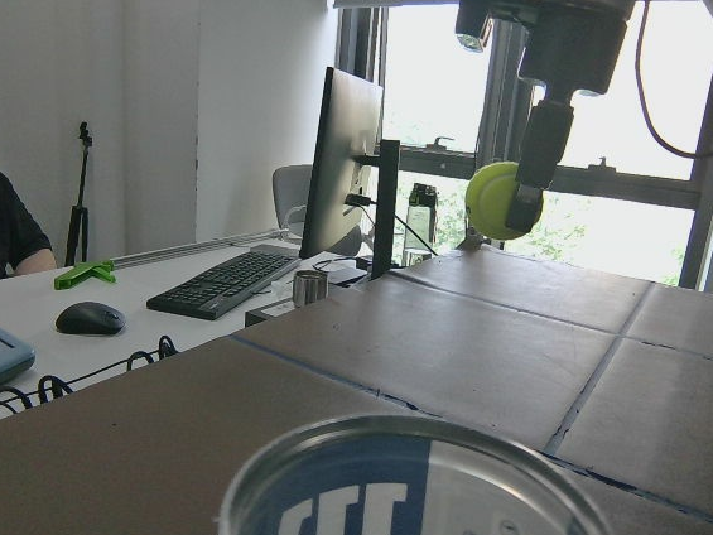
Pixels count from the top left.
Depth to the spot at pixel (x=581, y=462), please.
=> 527 millimetres
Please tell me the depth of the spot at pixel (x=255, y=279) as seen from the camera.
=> 1258 millimetres
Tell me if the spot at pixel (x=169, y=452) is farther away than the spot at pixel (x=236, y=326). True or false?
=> false
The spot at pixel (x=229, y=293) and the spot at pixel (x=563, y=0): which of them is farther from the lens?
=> the spot at pixel (x=229, y=293)
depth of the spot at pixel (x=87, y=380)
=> 804 millimetres
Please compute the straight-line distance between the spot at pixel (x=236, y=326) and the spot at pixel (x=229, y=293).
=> 133 millimetres
